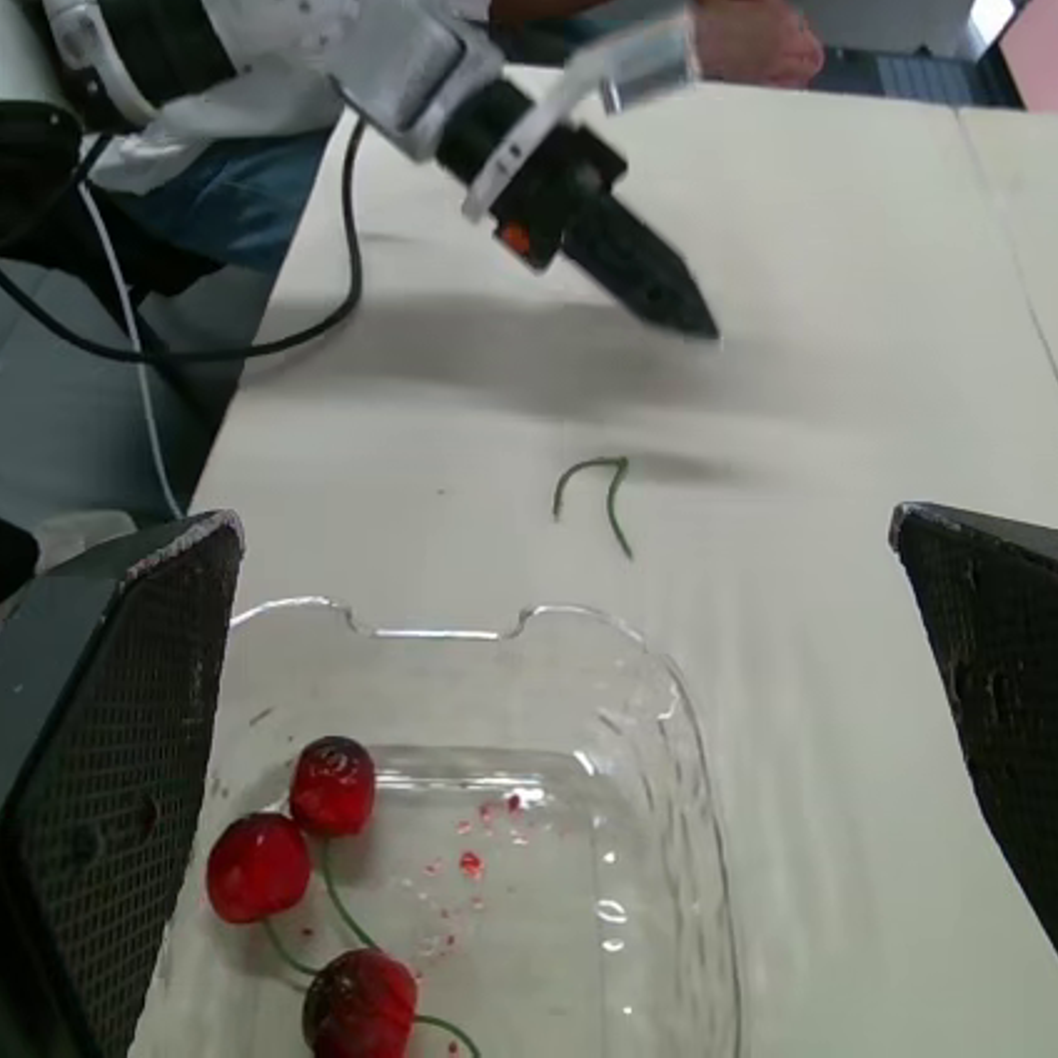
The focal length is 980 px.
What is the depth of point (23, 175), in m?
0.381
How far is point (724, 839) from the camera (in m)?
0.319
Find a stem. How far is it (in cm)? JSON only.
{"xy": [330, 884], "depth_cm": 30.9}
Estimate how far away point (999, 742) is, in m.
0.084
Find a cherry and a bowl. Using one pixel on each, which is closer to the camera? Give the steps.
Cherry: at (260, 864), depth ≈ 28.2 cm
Bowl: at (537, 864), depth ≈ 31.5 cm
Compare the depths: 28.2 < 31.5
Answer: cherry
